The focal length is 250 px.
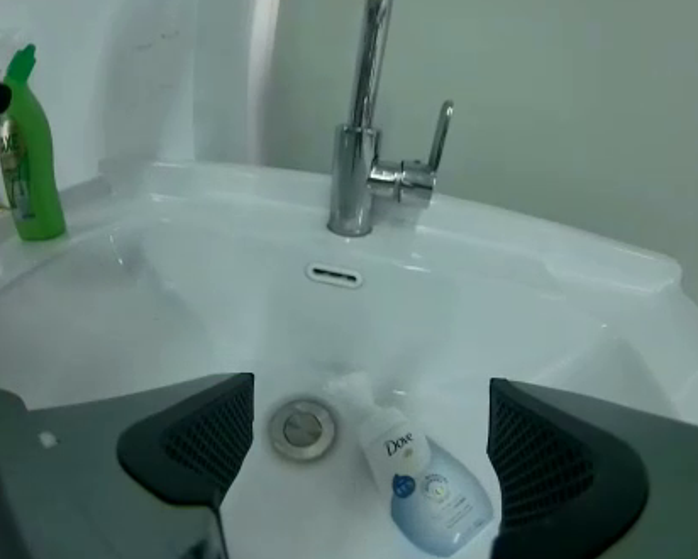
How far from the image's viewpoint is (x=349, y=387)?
0.244 meters

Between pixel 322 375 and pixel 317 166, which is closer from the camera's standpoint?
pixel 322 375

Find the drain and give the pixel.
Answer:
[302,426]

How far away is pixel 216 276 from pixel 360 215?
0.559ft

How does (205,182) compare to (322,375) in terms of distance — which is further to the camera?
(205,182)

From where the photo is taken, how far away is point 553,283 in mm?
226

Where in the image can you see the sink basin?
(132, 307)

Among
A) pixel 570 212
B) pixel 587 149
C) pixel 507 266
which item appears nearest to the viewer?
pixel 507 266

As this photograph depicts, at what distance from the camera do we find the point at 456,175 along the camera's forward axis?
37.7 centimetres

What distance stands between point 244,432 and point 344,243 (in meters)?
0.198

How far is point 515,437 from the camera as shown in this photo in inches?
2.39

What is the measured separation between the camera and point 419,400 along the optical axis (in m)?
0.250

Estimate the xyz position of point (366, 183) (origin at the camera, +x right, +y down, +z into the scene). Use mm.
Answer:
(16, -90, 230)

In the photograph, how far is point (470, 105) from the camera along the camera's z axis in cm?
31.5

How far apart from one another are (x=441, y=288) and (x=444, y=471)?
15.2 cm

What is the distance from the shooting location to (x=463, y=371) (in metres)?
0.246

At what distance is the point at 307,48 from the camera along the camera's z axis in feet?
1.077

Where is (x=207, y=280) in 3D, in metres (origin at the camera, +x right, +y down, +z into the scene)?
(-0.159, 0.003, 0.273)

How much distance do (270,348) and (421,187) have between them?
23.2 centimetres
